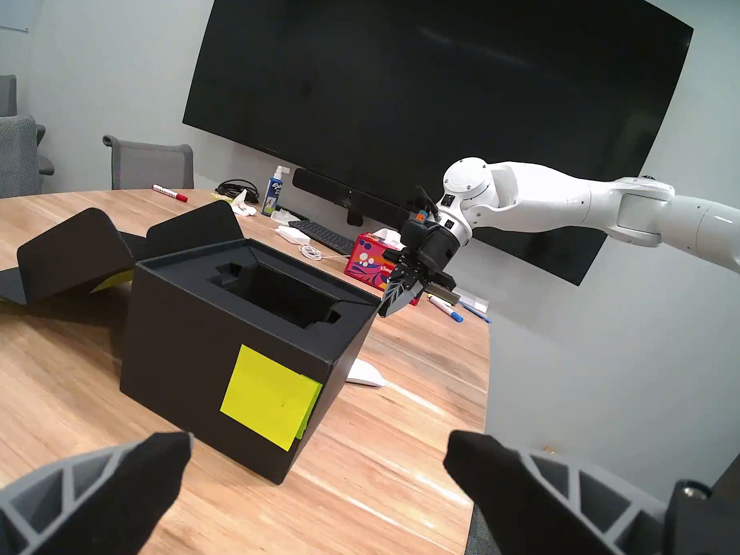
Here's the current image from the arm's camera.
1. So how far away from us is the neon yellow-green sticky note in this picture?
Options: 512 mm | 238 mm | 752 mm | 349 mm
349 mm
2. Let's figure out how wide the neon yellow-green sticky note is.
Options: 117 mm | 56 mm | 81 mm
81 mm
